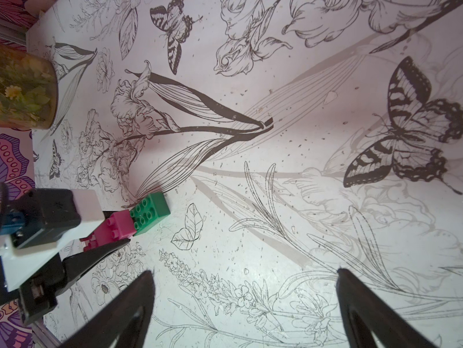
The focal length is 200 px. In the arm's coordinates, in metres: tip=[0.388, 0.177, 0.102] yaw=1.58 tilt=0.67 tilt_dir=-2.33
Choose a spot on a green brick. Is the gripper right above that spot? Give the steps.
Green brick: pixel (150, 212)
Going straight down, the gripper lands at: (297, 229)
Offset right in the picture: about -0.179 m
Offset up in the picture: about -0.001 m
Picture right, in the arm's axes = (cos(yaw), sin(yaw)) = (cos(1.58), sin(1.58)) = (-0.009, 1.000)
Picture up, in the arm's axes = (-sin(yaw), cos(yaw)) = (-1.000, -0.009)
Move = offset right * picture right + offset up * picture up = -0.179 * (-0.009, 1.000) + (-0.001) * (-1.000, -0.009) = (0.003, -0.179) m
Goal = tip + move = (0.388, 0.177) + (0.003, -0.179) = (0.391, -0.002) m
Length of the move = sqrt(0.003^2 + (-0.179)^2) = 0.179 m
Lined up (within 0.02 m)? 0.179 >= 0.02, so no
